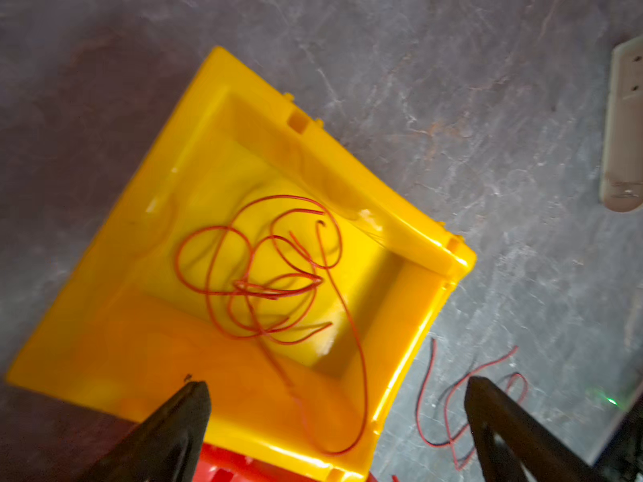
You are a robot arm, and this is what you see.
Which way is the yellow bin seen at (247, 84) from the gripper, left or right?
left
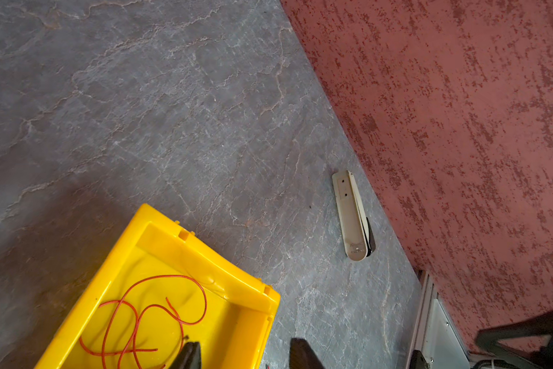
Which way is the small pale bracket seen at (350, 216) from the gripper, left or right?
right
